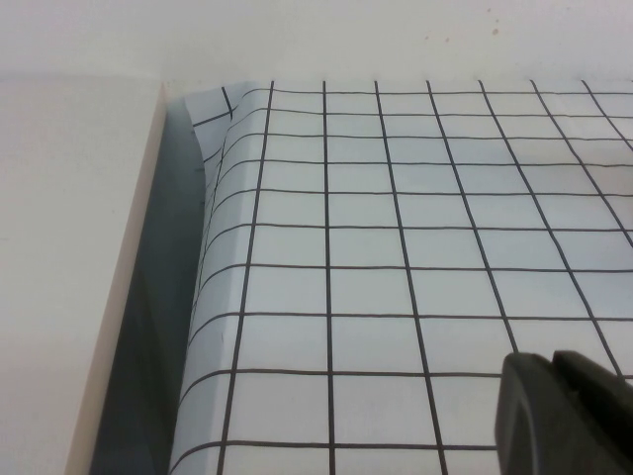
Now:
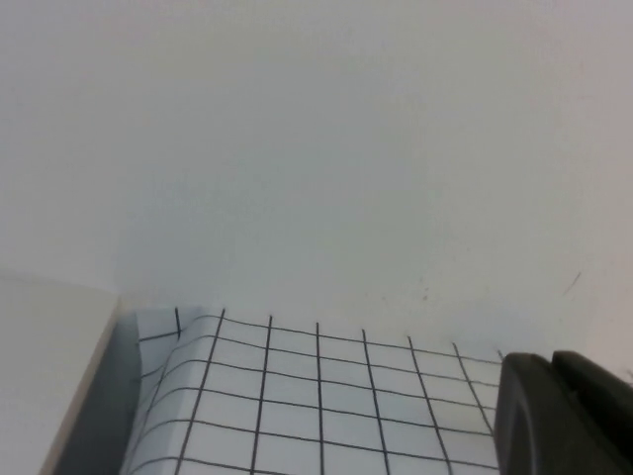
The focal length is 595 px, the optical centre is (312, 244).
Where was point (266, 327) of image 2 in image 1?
[320, 92]
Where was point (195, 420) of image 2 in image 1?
[261, 188]
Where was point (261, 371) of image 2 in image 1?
[322, 136]
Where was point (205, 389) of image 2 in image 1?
[266, 160]
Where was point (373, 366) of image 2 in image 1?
[442, 116]
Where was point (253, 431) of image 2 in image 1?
[322, 193]
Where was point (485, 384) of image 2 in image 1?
[570, 116]
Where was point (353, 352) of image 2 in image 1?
[419, 105]
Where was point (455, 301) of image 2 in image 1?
[531, 26]
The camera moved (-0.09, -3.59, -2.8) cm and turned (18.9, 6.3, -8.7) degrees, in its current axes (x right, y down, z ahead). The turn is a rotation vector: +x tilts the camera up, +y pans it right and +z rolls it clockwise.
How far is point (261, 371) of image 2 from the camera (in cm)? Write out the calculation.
In image 1: (322, 136)
Lens distortion: small
Corrected for the turn = (322, 136) rotated by (-18.9, -6.3, 8.7) degrees = (257, 331)
Parallax in y = 331 − 371 = -40 px
Pixels from centre = 331 − 244 = 87 px
Depth = (focal length × move down − pixels from centre × move ahead) / parallax = (595 × (-3.59) − 87 × (-2.8)) / (-40) = (-2136.05 − (-243.6)) / (-40) = -1892.45 / (-40) = 47.3 cm
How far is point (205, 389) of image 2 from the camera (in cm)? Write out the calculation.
In image 1: (266, 160)
Lens distortion: small
Corrected for the turn = (266, 160) rotated by (-18.9, -6.3, 8.7) degrees = (197, 347)
Parallax in y = 347 − 389 = -42 px
Pixels from centre = 347 − 244 = 103 px
Depth = (focal length × move down − pixels from centre × move ahead) / parallax = (595 × (-3.59) − 103 × (-2.8)) / (-42) = (-2136.05 − (-288.4)) / (-42) = -1847.65 / (-42) = 44.0 cm
